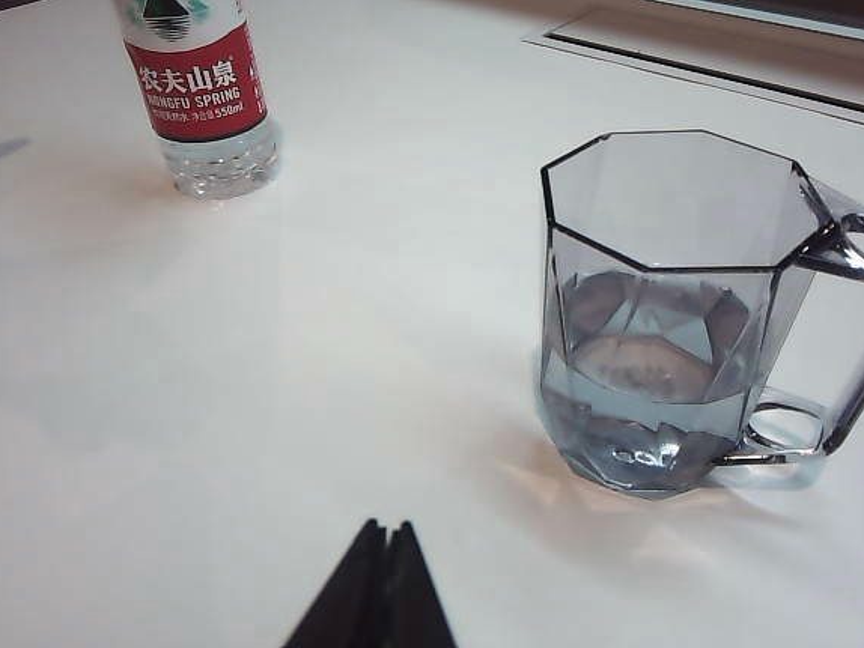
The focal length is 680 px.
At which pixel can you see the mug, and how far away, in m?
(687, 319), 0.184 m
